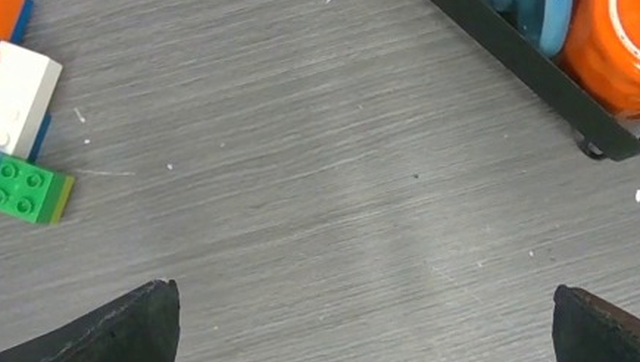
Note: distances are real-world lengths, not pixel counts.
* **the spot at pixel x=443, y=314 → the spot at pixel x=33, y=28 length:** 0.32 metres
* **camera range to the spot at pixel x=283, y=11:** 0.43 metres
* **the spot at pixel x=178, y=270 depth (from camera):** 0.42 metres
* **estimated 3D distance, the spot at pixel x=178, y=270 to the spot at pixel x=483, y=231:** 0.20 metres
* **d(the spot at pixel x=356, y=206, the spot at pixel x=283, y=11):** 0.14 metres
